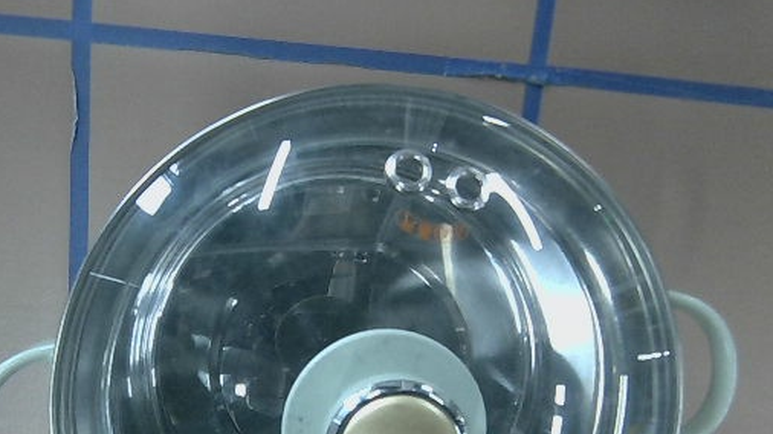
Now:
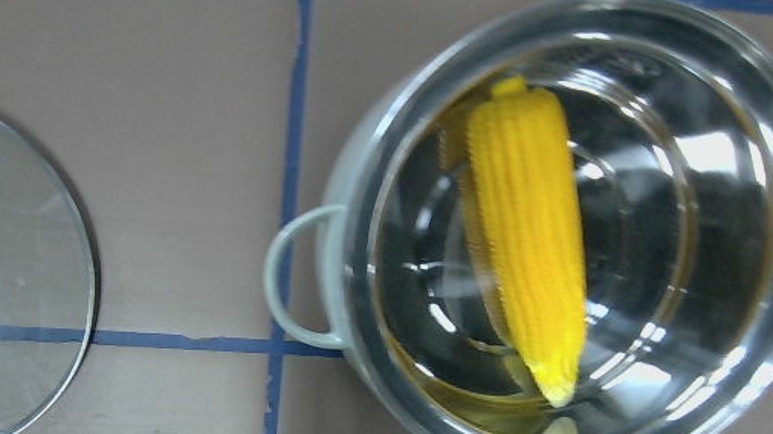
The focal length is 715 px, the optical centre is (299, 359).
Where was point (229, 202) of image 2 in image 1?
[9, 304]
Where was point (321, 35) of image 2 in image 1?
[104, 114]
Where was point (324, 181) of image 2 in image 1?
hidden
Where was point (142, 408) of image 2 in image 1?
out of view
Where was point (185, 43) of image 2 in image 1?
out of view
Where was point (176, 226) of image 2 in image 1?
out of view
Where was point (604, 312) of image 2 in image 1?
out of view
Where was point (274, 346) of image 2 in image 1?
out of view
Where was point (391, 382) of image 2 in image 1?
out of view
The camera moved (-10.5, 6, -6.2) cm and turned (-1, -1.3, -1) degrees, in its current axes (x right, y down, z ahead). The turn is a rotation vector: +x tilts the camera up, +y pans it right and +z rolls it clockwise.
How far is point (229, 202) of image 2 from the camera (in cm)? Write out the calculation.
Same point in image 1: (9, 304)
Lens distortion: small
Corrected for the turn = (9, 304) rotated by (1, 1.3, 1) degrees = (28, 287)
Disparity in x = 28 - 229 = -201 px
Pixels from centre = 28 - 299 = -271 px
Depth = (focal length × move right - pixels from centre × move ahead) / disparity = (715 × (-10.5) - (-271) × (-6.2)) / (-201) = (-7507.5 - 1680.2) / (-201) = -9187.7 / (-201) = 45.7 cm
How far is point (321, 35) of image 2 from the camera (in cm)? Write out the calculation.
Same point in image 1: (104, 114)
Lens distortion: small
Corrected for the turn = (104, 114) rotated by (1, 1.3, 1) degrees = (125, 98)
Disparity in x = 125 - 321 = -196 px
Pixels from centre = 125 - 299 = -174 px
Depth = (focal length × move right - pixels from centre × move ahead) / disparity = (715 × (-10.5) - (-174) × (-6.2)) / (-196) = (-7507.5 - 1078.8) / (-196) = -8586.3 / (-196) = 43.8 cm
